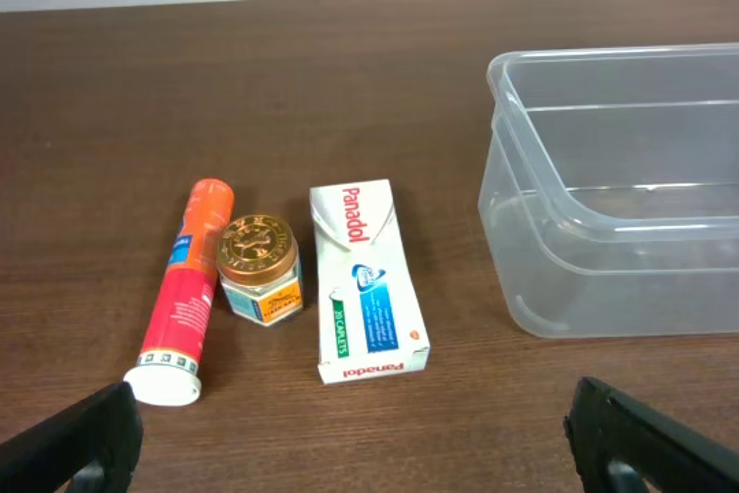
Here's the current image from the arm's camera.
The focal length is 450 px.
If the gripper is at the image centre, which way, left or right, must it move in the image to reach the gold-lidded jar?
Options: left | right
left
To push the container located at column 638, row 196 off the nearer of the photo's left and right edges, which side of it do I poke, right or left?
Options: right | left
left
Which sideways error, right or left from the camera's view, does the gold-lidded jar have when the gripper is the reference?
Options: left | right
left
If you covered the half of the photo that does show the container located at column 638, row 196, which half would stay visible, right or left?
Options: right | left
left
